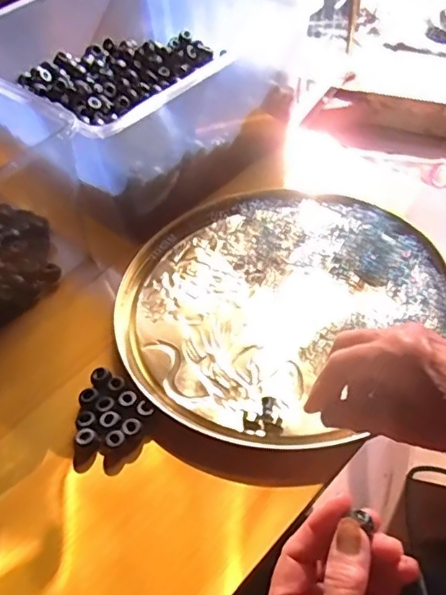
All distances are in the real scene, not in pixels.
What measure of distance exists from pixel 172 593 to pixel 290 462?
0.12m

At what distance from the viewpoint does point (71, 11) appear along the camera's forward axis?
728 millimetres

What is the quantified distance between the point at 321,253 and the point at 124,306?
19.1 cm

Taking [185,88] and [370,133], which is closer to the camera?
[185,88]

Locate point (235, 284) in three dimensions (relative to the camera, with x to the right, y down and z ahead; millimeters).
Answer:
(12, -10, 542)

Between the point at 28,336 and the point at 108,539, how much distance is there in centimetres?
21.7

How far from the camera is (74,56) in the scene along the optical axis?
727 mm

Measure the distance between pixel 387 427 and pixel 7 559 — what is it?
0.28 meters

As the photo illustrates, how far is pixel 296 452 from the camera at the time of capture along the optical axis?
408 mm

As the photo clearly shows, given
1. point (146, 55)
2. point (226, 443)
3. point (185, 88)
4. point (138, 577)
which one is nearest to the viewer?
point (138, 577)

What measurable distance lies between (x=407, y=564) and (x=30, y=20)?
69.0 centimetres

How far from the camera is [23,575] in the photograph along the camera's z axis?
14.81 inches

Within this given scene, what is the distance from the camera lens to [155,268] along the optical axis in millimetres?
568

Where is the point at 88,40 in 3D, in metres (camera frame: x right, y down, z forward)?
(-0.169, -0.318, 0.757)

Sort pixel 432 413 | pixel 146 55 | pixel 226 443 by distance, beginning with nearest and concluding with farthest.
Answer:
pixel 432 413 < pixel 226 443 < pixel 146 55

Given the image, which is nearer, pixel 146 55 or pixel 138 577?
pixel 138 577

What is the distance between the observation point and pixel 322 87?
63.55 inches

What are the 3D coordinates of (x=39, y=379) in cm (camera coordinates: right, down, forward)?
(-16.2, 7.3, 50.2)

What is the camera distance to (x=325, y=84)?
5.276ft

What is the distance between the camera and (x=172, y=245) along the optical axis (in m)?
0.59

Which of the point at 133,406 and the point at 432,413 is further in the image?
the point at 133,406

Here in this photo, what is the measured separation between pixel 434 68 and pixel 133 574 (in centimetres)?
186.7

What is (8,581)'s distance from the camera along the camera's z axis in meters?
0.38
